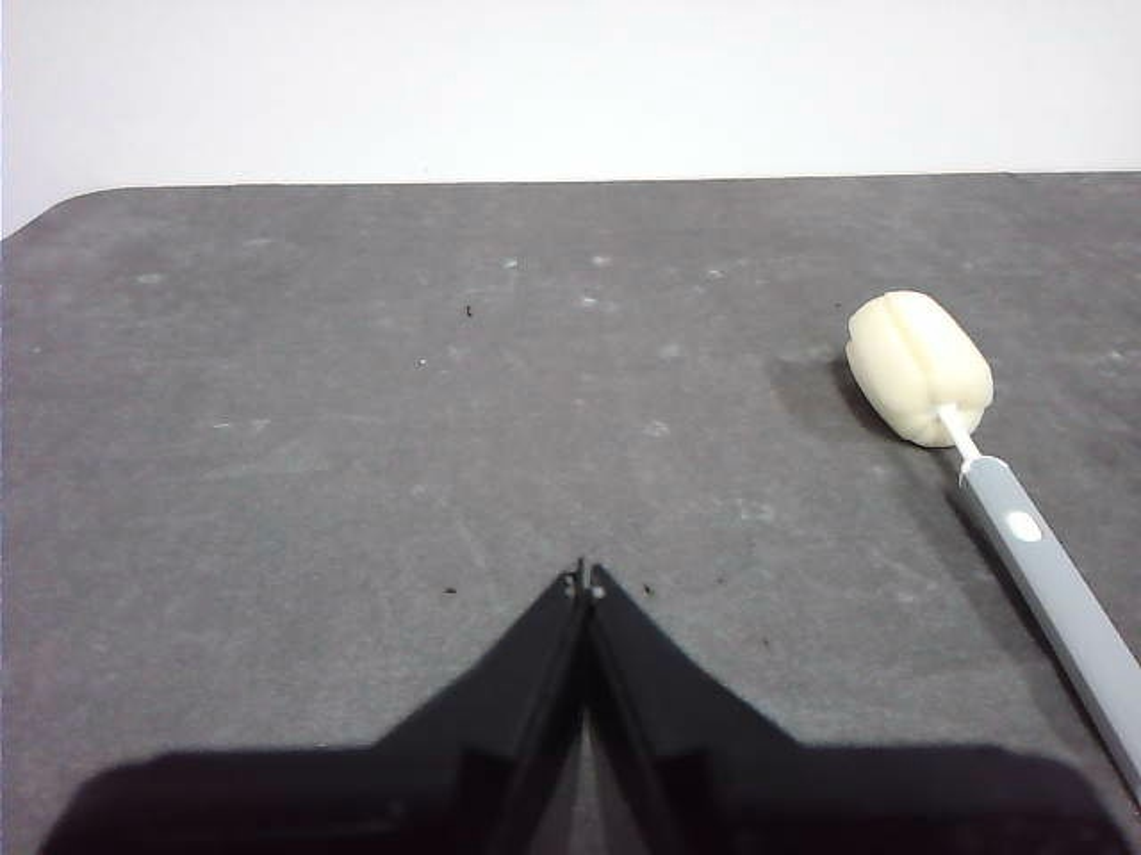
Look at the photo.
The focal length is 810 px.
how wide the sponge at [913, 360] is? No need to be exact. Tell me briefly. Close to 52mm.
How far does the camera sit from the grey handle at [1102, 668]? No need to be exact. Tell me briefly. About 252mm.
